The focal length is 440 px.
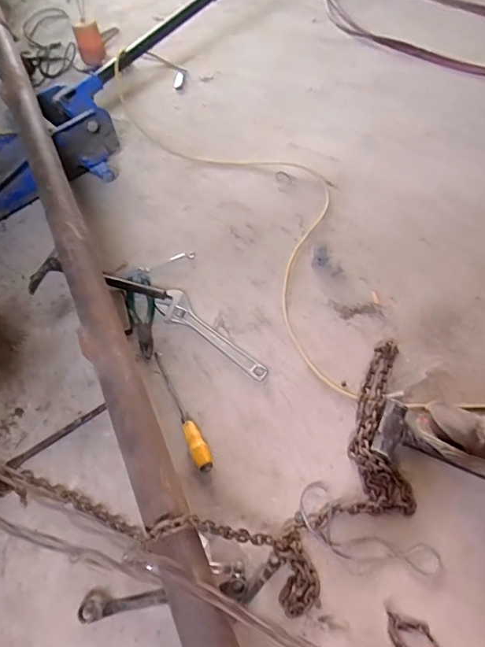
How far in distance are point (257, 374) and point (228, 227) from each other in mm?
395

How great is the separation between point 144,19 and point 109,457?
157.6 centimetres

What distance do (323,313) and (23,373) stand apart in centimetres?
62.7

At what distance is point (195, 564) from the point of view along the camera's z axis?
0.562 meters

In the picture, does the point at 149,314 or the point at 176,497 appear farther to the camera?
the point at 149,314

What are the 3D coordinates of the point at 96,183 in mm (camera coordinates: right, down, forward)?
(-375, -361, 1131)

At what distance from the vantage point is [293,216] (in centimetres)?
109.6

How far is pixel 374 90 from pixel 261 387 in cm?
103.4

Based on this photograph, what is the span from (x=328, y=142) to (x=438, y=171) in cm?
29.7

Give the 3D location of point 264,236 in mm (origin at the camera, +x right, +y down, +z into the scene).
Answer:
(54, -210, 1068)

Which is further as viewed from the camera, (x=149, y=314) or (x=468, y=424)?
(x=149, y=314)

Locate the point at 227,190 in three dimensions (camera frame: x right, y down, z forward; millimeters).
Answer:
(-39, -337, 1116)

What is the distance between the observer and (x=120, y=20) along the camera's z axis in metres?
1.591

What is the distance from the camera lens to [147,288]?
0.938 m

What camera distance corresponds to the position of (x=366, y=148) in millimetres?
1222

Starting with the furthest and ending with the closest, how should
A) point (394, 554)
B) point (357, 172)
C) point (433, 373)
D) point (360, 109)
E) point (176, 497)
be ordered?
point (360, 109)
point (357, 172)
point (433, 373)
point (394, 554)
point (176, 497)

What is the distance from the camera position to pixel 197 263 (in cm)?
102.1

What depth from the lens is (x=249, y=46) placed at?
1425mm

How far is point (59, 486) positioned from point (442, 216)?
1045 mm

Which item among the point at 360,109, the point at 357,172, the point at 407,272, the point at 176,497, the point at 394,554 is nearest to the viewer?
the point at 176,497

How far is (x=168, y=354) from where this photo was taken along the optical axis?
0.899 meters

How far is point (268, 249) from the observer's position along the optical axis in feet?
3.424

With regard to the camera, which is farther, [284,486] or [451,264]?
[451,264]
